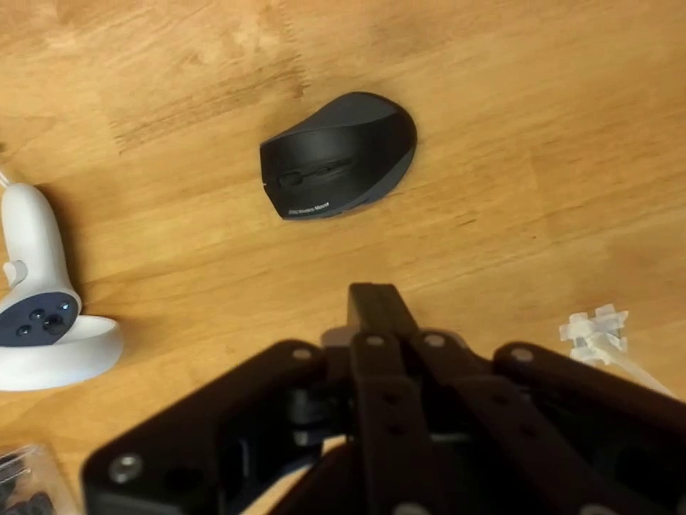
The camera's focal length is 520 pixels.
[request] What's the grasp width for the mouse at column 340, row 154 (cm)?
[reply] 6.6
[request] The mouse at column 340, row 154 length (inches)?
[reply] 4.0
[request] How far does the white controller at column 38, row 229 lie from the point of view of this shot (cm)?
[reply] 34.7
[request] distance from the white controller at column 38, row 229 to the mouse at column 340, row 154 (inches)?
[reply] 8.0
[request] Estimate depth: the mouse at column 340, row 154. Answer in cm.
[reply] 31.9
